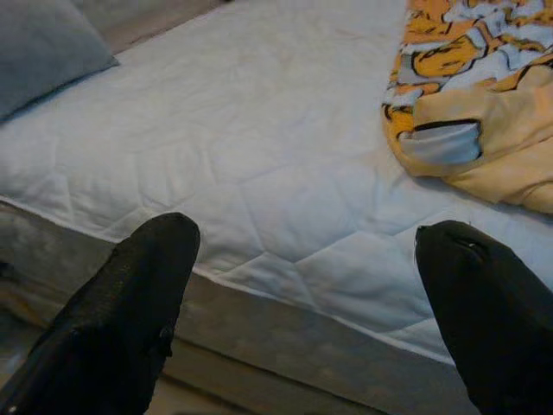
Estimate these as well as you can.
Question: Which sits closer to the camera, pixel (540, 200) or pixel (530, 125), in this frame?
Answer: That would be pixel (540, 200).

Question: What's the 3D distance pixel (530, 125) to pixel (287, 77)?
Answer: Around 38.5 cm, point to point.

Question: what is the distance from camera to pixel (104, 48) minus the distance to pixel (216, 342)
Answer: The gap is 26.9 cm.

Question: Which sits closer to the camera, pixel (530, 166) or pixel (259, 348), in this frame?
Answer: Pixel (530, 166) is nearer.

